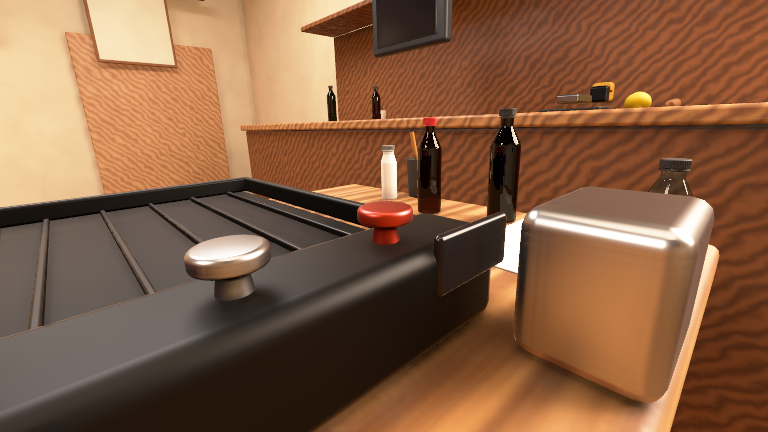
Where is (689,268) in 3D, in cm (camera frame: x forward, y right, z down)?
(18.7, 16.9, 2.9)

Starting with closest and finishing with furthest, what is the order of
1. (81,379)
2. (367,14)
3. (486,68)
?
(81,379) < (486,68) < (367,14)

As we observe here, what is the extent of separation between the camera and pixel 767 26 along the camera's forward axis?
103.9 centimetres

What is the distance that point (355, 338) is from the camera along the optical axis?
0.206 metres

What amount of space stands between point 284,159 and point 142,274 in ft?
6.183

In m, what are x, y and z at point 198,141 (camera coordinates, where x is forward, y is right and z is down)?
(3.482, -1.903, -0.764)

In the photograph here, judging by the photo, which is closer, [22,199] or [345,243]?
[345,243]

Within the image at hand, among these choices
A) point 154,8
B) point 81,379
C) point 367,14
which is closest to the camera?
point 81,379

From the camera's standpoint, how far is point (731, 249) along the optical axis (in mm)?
740

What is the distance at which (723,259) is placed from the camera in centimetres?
75.3

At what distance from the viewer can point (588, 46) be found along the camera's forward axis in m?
1.384

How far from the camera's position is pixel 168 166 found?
10.957 ft

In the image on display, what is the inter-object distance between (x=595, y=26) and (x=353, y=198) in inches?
49.73

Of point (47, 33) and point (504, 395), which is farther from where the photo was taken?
point (47, 33)

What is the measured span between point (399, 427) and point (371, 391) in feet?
0.114

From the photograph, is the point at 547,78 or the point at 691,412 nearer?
the point at 691,412

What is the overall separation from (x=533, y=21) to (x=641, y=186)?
1.047 metres

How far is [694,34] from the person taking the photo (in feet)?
3.795

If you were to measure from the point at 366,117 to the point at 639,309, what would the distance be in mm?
2383

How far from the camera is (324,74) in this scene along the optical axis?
280.7 cm

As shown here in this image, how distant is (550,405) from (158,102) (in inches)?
153.71

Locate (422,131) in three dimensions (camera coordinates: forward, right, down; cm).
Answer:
(129.8, 14.7, -32.3)

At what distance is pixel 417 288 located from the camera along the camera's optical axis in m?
0.240
